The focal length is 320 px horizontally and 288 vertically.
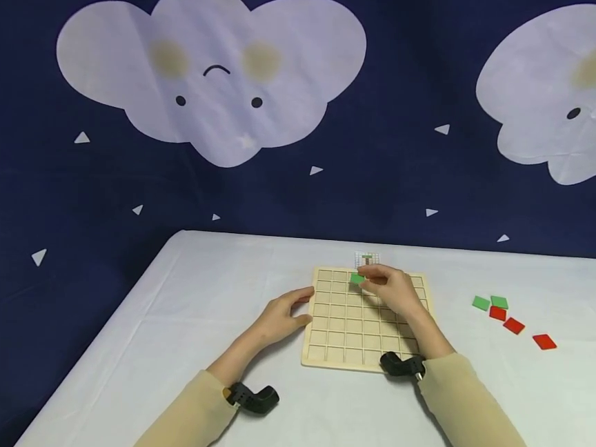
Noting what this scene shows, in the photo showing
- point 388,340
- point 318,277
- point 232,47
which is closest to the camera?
point 232,47

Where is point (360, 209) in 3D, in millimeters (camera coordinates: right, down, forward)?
(128, -32, 665)

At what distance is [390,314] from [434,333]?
0.357ft

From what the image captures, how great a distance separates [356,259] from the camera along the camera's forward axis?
2.232 ft

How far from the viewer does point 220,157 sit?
621 millimetres

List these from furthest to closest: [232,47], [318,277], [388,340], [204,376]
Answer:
[318,277]
[388,340]
[232,47]
[204,376]

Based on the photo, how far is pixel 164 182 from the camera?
26.56 inches

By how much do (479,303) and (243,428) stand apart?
1.468 feet

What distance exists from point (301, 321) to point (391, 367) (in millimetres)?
153

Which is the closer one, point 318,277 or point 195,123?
point 195,123

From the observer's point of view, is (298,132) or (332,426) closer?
(332,426)

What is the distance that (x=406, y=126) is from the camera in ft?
1.758

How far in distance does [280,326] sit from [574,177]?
569 millimetres

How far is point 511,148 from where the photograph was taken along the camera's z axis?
0.508 m

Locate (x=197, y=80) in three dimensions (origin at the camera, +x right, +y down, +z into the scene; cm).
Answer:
(-15.8, -25.1, 51.4)

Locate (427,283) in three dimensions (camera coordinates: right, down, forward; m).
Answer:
(0.251, 0.128, 0.621)

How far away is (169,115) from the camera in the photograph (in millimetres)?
572

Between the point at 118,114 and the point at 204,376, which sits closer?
the point at 204,376

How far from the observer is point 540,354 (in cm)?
49.5

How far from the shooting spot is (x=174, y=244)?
730 mm

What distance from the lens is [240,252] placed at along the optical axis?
69.1cm

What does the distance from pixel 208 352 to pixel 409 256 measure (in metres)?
0.439

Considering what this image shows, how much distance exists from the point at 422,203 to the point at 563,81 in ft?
0.955
